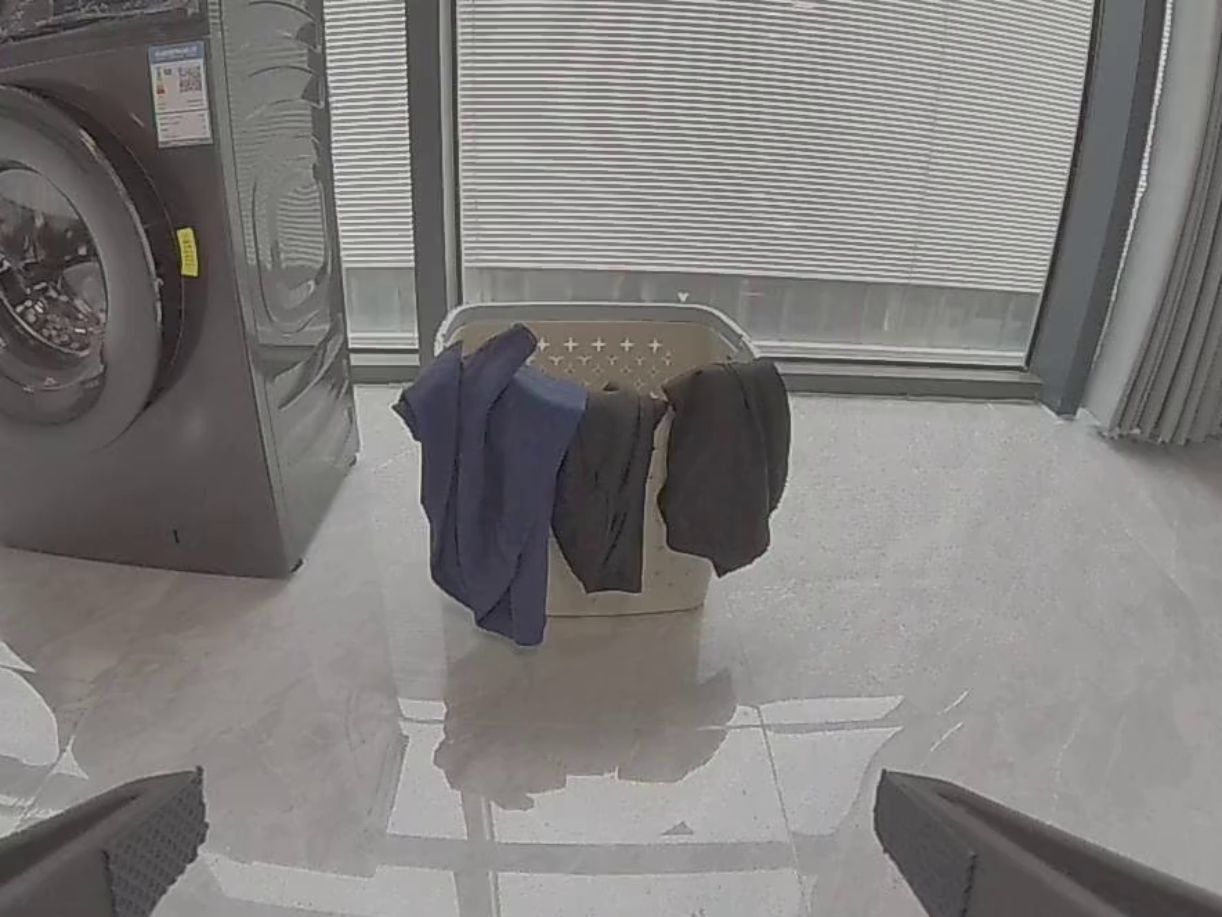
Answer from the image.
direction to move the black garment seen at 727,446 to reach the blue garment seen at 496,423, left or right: left
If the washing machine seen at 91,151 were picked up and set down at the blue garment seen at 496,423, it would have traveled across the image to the right.
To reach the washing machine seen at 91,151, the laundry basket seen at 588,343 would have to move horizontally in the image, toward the left.
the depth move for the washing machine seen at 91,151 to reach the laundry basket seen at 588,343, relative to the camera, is farther
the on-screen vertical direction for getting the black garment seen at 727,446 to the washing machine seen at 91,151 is up
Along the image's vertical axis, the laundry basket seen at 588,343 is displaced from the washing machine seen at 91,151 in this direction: down.
